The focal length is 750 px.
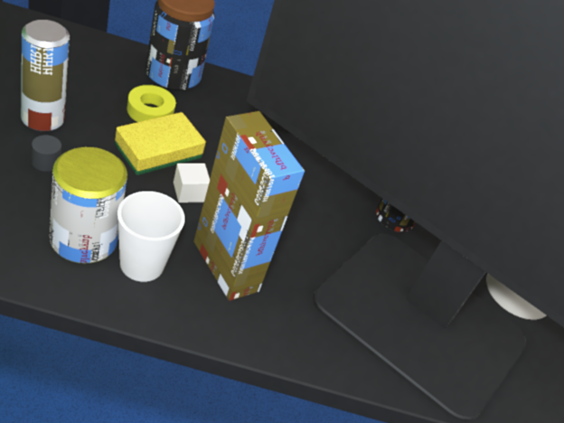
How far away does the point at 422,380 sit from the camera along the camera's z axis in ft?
2.631

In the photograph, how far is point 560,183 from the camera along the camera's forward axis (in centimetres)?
67.9

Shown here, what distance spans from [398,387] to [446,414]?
0.056 meters

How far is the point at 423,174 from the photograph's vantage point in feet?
2.514

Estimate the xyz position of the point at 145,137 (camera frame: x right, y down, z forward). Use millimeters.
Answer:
(-171, -92, 927)

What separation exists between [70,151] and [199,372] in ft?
3.534

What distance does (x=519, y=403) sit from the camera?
2.714ft

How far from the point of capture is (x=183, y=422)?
5.408 ft

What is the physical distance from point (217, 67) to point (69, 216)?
0.445 meters

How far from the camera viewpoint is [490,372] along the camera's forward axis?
0.833m

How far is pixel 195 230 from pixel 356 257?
0.643 ft

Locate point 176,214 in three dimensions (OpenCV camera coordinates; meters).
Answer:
(-0.112, 0.003, 0.791)

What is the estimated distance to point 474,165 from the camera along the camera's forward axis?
0.724 metres

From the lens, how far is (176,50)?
3.281 ft

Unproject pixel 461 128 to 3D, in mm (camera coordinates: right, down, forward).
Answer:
(170, -79, 715)

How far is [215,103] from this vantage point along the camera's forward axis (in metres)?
1.057

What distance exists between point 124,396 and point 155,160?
89.8cm
